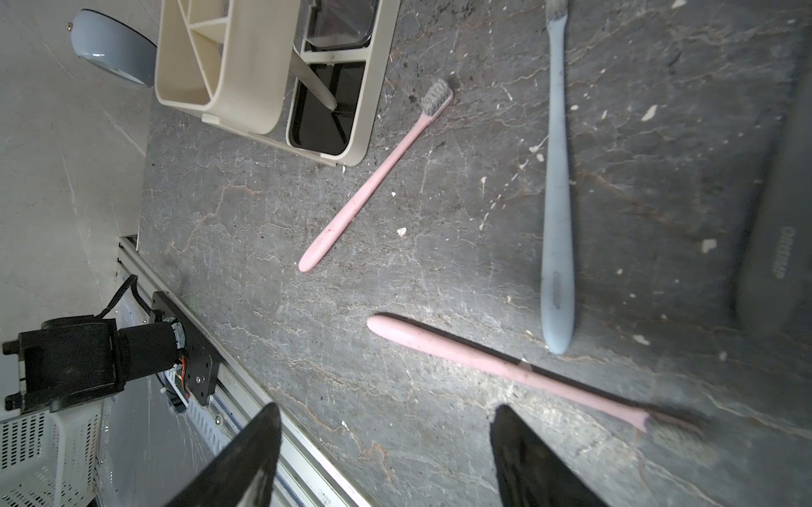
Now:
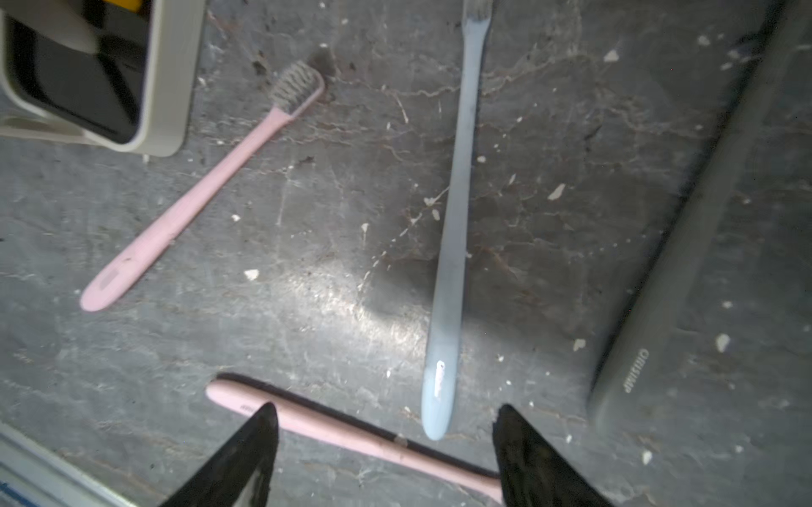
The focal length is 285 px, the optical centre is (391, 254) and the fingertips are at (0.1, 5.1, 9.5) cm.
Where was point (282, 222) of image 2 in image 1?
[424, 190]
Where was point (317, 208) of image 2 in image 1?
[448, 174]
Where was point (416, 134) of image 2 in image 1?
[519, 105]
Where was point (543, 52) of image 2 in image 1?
[615, 21]
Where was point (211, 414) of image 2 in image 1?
[366, 348]
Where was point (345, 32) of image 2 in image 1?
[465, 60]
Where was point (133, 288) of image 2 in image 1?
[326, 255]
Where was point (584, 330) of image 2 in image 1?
[711, 229]
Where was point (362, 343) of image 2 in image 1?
[484, 273]
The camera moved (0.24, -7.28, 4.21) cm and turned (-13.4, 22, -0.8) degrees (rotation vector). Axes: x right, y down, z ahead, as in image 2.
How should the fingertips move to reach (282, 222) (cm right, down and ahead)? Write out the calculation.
In image 1: (424, 190)
Lens distortion: small
Corrected for the turn = (424, 190) rotated by (13.4, -22, 0.8) degrees = (312, 110)
Disparity in y = 110 - 222 = -112 px
Pixels from centre = 110 - 254 = -144 px
Depth = (focal length × move down - pixels from centre × move ahead) / disparity = (285 × (-7.28) - (-144) × 4.21) / (-112) = (-2074.8 - (-606.24)) / (-112) = -1468.56 / (-112) = 13.1 cm
Right of the camera ≈ -4.9 cm
Down from the camera ≈ -1.3 cm
From the fingertips = (right, down, depth) - fingertips = (-4.9, -1.3, 13.1) - (0.1, 5.1, 9.5) = (-5.0, -6.4, 3.6) cm
Would closing now pinch that exact spot? no
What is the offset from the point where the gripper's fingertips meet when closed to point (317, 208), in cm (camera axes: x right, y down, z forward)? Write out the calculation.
In image 1: (448, 174)
Lens distortion: small
Corrected for the turn = (448, 174) rotated by (13.4, -22, 0.8) degrees = (339, 95)
Disparity in y = 95 - 208 = -113 px
Pixels from centre = 95 - 254 = -159 px
Depth = (focal length × move down - pixels from centre × move ahead) / disparity = (285 × (-7.28) - (-159) × 4.21) / (-113) = (-2074.8 - (-669.39)) / (-113) = -1405.41 / (-113) = 12.4 cm
Right of the camera = (x - centre x) × depth / focal length = (317 - 391) × 12.4 / 285 = -3.2 cm
Down from the camera = (y - centre y) × depth / focal length = (208 - 254) × 12.4 / 285 = -2.0 cm
From the fingertips = (right, down, depth) - fingertips = (-3.2, -2.0, 12.4) - (0.1, 5.1, 9.5) = (-3.3, -7.1, 2.9) cm
Would closing now pinch that exact spot? no
